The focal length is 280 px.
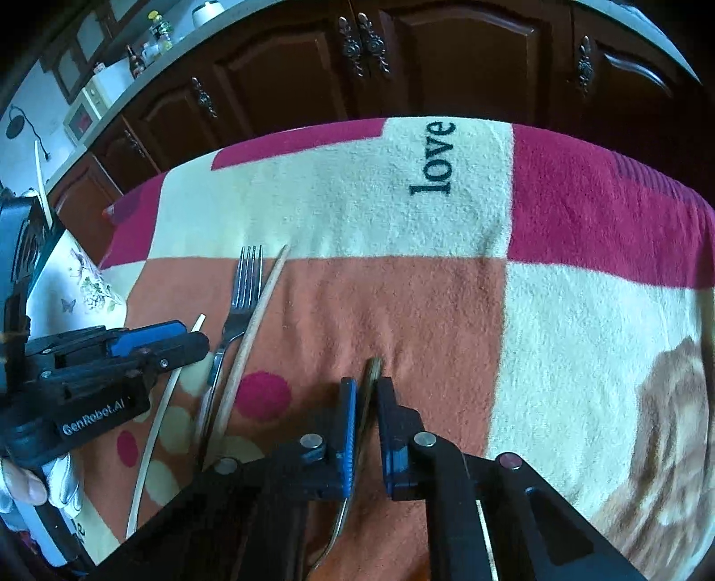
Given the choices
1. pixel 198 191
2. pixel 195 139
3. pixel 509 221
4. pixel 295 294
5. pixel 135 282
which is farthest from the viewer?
pixel 195 139

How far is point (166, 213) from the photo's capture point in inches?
8.90

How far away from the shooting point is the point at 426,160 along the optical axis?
144 millimetres

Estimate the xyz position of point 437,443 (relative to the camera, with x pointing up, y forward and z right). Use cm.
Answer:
(-3.8, 7.6, 2.4)

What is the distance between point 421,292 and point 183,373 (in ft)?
0.519

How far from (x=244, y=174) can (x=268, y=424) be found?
0.188m

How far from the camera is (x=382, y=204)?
156 mm

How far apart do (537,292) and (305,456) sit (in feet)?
0.438

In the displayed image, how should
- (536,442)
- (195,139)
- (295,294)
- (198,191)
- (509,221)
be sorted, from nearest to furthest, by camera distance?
1. (536,442)
2. (509,221)
3. (295,294)
4. (198,191)
5. (195,139)

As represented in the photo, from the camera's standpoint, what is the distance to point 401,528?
0.300 feet

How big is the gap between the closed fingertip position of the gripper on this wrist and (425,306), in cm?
5.4

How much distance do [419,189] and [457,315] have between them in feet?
0.253

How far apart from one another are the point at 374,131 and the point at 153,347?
0.188 meters

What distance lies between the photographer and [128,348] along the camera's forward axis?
12.5 cm

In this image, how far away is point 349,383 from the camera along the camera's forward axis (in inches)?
4.50

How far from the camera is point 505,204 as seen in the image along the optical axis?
0.132 meters

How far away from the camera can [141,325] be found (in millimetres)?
191

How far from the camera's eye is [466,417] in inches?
4.36

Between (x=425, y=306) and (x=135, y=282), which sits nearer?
(x=425, y=306)

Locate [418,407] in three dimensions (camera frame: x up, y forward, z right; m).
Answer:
(-0.040, 0.118, 0.026)

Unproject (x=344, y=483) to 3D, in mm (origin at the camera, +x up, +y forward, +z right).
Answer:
(-45, 65, -4)

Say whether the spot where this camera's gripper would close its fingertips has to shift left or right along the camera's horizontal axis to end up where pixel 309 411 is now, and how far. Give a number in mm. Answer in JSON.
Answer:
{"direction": "left", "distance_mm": 25}

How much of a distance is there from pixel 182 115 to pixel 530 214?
2.803 feet

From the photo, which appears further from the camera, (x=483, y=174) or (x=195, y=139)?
(x=195, y=139)

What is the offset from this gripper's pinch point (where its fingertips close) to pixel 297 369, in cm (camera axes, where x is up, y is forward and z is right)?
(1.0, 1.0, -3.3)

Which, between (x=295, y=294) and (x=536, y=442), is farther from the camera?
(x=295, y=294)

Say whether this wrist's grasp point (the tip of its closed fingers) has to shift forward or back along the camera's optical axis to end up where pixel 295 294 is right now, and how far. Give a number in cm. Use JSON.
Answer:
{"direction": "forward", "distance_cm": 3.3}
